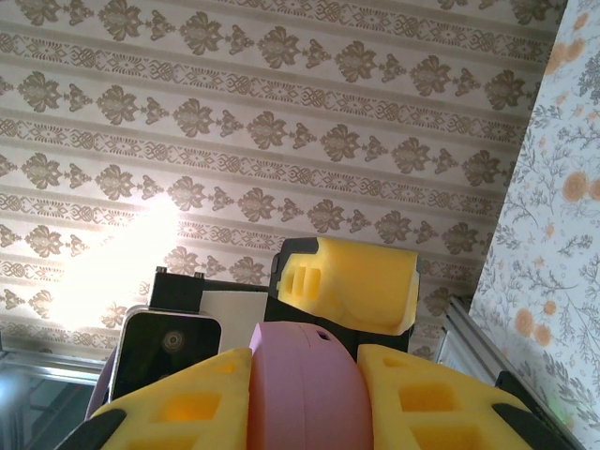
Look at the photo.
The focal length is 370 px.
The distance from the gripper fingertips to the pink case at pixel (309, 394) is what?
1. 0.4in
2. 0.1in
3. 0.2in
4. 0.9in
4. 0.9in
